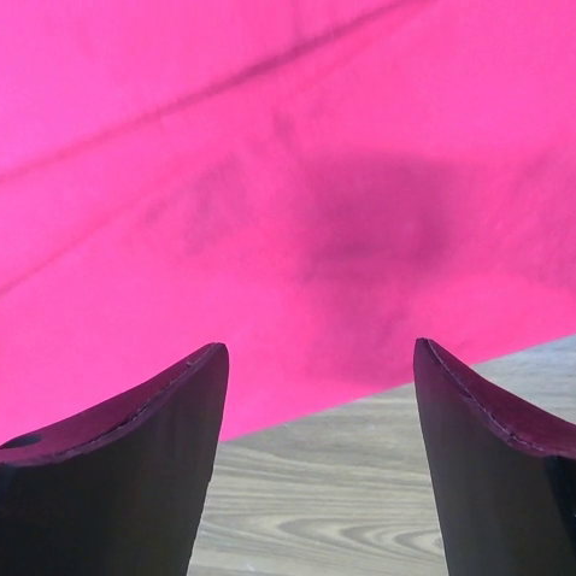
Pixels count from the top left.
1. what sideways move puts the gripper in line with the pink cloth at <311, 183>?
My estimate is 0.4 cm left.
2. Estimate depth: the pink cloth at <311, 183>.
That's 18.1 cm.
